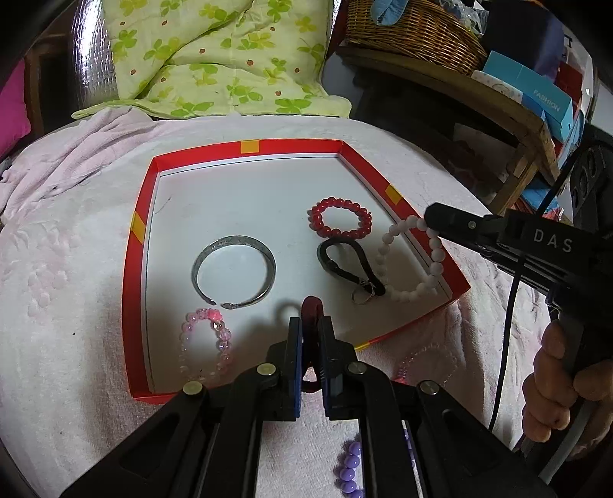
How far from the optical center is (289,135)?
1.284 ft

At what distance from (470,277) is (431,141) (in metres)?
0.72

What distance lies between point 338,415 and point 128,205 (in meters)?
0.28

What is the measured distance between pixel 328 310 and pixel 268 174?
7.15 inches

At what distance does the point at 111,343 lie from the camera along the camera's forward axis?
0.401 feet

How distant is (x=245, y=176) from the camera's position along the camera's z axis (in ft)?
0.84

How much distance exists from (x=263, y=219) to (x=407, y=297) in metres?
0.15

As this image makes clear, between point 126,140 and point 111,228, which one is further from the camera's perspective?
point 126,140

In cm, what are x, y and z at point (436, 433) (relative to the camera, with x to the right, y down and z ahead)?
(3.5, 4.6, 4.3)

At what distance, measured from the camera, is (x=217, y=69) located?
480 millimetres

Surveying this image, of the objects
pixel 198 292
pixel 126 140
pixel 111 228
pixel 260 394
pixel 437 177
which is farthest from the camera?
pixel 437 177

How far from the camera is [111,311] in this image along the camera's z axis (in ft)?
0.45

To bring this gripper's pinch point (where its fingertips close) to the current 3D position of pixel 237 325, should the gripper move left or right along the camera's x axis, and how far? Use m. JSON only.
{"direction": "left", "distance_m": 0.045}

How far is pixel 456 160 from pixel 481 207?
0.40 meters

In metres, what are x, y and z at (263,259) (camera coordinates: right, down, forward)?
(-0.033, -0.002, 0.183)

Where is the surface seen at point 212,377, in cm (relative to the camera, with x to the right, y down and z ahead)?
(-5.7, 7.0, 12.3)

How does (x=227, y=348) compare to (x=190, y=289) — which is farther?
(x=190, y=289)

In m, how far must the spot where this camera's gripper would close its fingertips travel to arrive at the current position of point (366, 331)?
0.06

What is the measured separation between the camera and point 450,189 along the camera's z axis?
388 mm

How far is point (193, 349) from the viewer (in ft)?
0.43

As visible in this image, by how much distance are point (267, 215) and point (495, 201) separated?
645 mm

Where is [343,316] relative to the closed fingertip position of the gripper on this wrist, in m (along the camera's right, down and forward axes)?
(0.027, 0.004, 0.036)

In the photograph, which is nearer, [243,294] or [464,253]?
[243,294]

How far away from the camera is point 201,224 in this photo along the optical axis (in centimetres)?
19.8

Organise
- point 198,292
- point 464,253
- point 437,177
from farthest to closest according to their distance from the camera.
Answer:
point 437,177, point 464,253, point 198,292

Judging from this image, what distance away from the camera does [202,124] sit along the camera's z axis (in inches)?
15.60

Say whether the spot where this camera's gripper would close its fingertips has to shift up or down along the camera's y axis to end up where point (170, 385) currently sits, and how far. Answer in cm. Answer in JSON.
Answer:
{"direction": "down", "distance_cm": 4.1}
